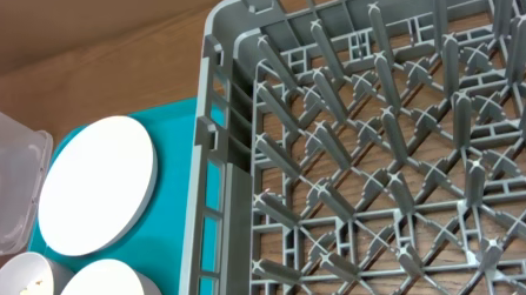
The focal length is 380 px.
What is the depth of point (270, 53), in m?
0.372
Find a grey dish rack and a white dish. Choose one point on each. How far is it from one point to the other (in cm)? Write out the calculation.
Grey dish rack: pixel (468, 118), depth ~ 30.7 cm
White dish: pixel (98, 188), depth ~ 49.3 cm
Gap across the image ~ 40.4 cm
Depth gap = 49.3 - 30.7 = 18.6 cm
Straight-line distance = sqrt(gap across the image**2 + depth gap**2) = sqrt(40.4**2 + 18.6**2) = 44.5 cm
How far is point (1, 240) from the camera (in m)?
0.521
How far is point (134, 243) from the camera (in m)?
0.444
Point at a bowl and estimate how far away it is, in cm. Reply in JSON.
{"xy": [27, 269], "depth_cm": 45.3}
